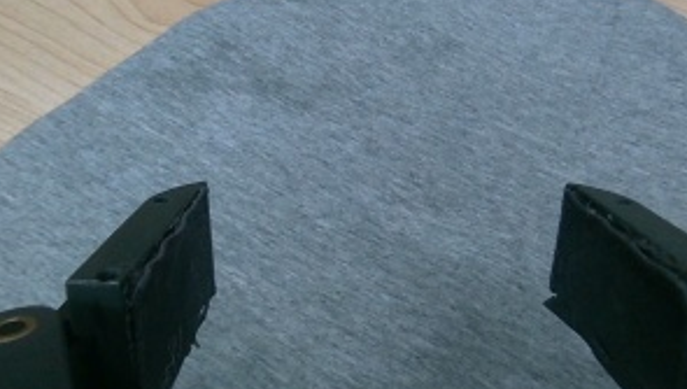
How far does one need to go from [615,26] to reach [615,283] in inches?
4.90

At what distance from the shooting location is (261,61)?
160 mm

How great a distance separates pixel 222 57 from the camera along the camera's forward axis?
0.522ft

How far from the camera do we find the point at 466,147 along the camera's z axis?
0.150m

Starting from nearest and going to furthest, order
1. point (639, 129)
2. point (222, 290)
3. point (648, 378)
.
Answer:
point (648, 378) → point (222, 290) → point (639, 129)

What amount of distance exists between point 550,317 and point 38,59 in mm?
180

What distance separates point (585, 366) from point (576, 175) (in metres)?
0.053

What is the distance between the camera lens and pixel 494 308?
129 mm

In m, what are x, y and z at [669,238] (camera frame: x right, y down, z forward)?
(0.048, 0.006, 0.074)

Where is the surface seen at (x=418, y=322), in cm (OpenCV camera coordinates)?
(1.9, 3.2, 12.8)

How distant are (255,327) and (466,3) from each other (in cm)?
12.7

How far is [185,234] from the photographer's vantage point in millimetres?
82

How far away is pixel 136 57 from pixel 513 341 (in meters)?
0.138

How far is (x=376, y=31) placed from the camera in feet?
0.551

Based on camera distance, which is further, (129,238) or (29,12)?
(29,12)

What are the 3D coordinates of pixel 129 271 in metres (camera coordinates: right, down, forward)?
(-0.028, 0.010, 0.066)

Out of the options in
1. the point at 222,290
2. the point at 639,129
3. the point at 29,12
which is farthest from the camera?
the point at 29,12

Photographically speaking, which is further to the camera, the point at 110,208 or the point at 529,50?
the point at 529,50

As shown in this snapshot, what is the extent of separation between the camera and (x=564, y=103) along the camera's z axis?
157mm

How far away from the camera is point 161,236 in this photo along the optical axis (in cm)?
7.5

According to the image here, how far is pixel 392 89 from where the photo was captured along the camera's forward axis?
159mm

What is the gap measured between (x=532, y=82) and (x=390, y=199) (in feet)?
0.204

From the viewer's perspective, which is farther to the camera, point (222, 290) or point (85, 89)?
point (85, 89)
